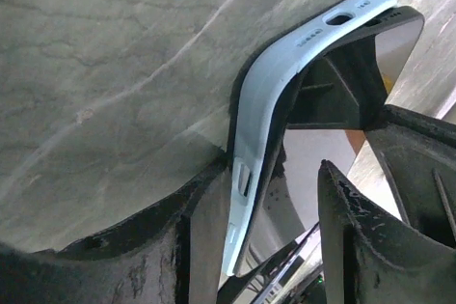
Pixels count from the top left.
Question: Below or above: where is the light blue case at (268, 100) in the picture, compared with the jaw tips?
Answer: above

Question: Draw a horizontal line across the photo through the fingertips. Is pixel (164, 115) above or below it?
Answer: above

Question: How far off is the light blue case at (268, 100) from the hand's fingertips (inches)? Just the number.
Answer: 1.5

